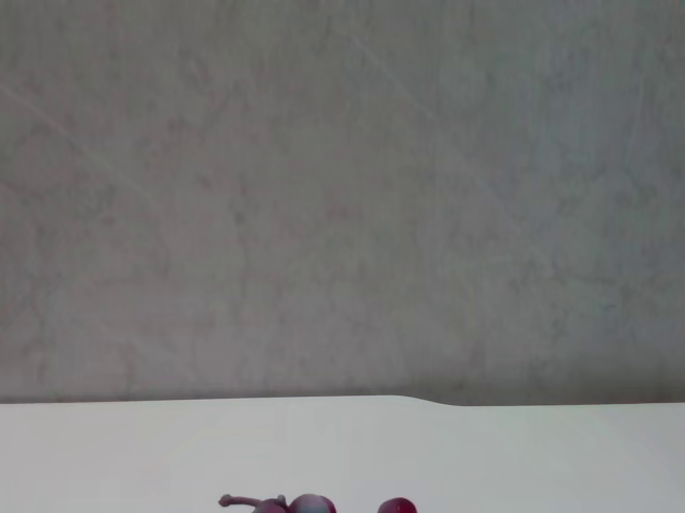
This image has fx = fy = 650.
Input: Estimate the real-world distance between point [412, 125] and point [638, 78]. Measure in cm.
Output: The straight-line distance between point [412, 125] and point [638, 78] is 17.2 centimetres.
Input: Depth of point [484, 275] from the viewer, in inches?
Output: Relative to the camera, point [484, 275] sits at a depth of 20.6 inches.
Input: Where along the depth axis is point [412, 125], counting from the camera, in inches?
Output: In camera coordinates, point [412, 125] has a depth of 19.4 inches.
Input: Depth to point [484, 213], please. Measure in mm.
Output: Point [484, 213] lies at roughly 512 millimetres from the camera.
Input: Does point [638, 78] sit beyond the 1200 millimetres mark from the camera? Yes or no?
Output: no
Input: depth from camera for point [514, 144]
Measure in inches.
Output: From where the picture was taken, point [514, 144] is about 19.7 inches away.
